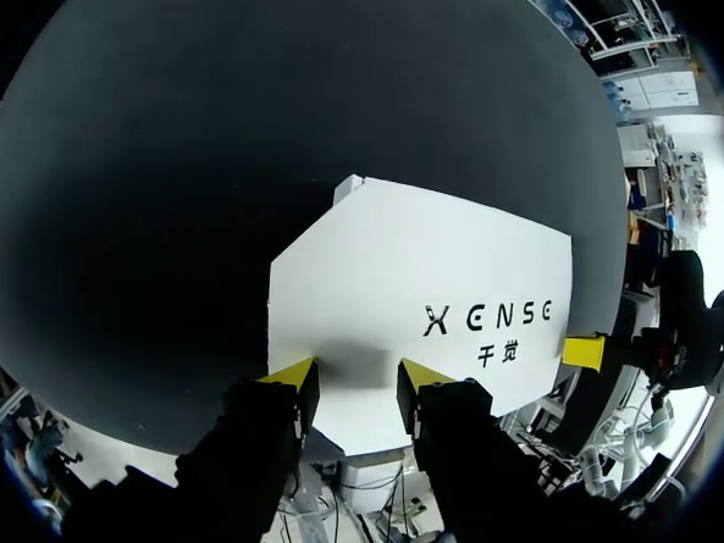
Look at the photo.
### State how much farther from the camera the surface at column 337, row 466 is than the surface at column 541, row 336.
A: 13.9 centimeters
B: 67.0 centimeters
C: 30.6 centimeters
B: 67.0 centimeters

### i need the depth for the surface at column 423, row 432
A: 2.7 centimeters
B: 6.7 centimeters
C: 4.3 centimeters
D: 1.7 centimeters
B: 6.7 centimeters

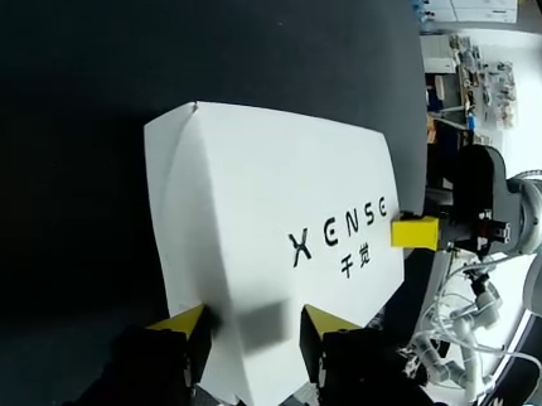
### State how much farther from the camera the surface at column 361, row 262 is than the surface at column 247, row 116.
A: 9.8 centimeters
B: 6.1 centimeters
B: 6.1 centimeters

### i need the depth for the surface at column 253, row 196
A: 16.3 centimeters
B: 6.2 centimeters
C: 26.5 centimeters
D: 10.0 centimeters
D: 10.0 centimeters

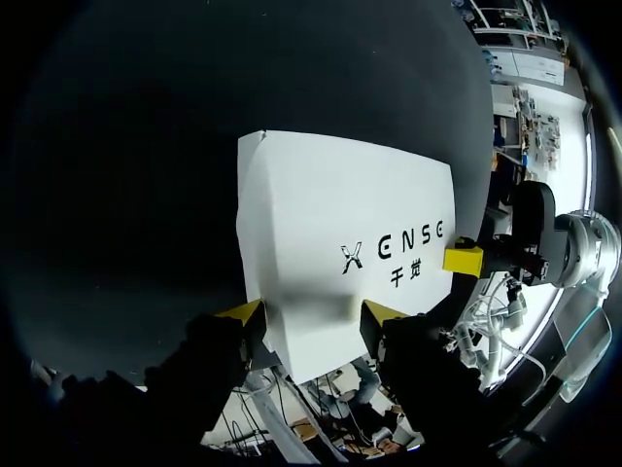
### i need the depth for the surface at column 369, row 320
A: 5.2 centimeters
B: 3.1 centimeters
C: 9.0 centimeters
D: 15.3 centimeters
C: 9.0 centimeters

